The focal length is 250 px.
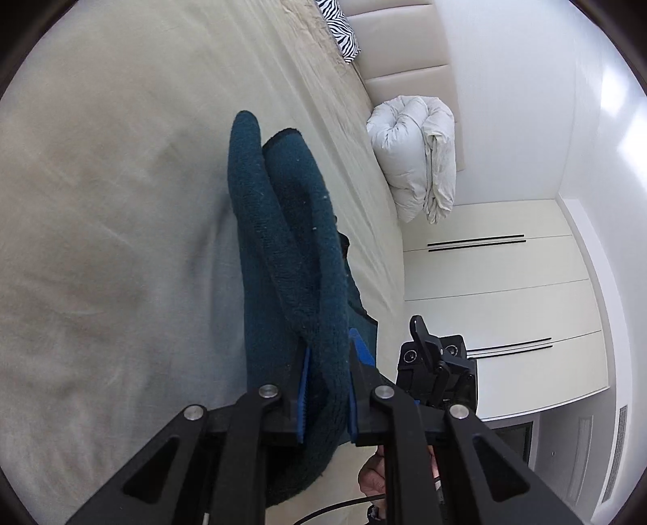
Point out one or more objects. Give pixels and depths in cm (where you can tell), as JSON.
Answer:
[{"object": "dark teal knit garment", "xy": [292, 250]}, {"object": "zebra-print pillow", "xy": [341, 29]}, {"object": "padded headboard", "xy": [403, 48]}, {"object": "folded white duvet", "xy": [417, 157], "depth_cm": 102.9}, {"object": "beige bed", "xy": [121, 202], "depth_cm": 10.3}]

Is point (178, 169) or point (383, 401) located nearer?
point (383, 401)

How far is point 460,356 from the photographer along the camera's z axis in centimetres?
19.1

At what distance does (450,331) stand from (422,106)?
162.6 centimetres

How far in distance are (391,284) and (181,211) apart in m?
0.877

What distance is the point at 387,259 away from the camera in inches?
35.28

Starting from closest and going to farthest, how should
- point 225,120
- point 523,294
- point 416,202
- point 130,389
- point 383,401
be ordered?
1. point 383,401
2. point 130,389
3. point 225,120
4. point 416,202
5. point 523,294

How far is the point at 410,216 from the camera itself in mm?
1379

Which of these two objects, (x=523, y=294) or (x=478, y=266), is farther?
(x=478, y=266)

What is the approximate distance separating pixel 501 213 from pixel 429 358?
2.622 meters

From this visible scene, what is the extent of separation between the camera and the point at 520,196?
1900 mm

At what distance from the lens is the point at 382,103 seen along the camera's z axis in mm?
1303

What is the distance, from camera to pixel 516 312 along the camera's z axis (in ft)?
5.131

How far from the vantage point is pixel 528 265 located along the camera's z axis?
166.4 centimetres

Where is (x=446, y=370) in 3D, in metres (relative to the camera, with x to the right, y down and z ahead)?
(0.105, 0.076, 0.182)

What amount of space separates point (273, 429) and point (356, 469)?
55.0cm

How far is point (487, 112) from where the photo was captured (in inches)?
50.67

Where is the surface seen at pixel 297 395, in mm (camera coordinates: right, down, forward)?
(-8, 38, 76)
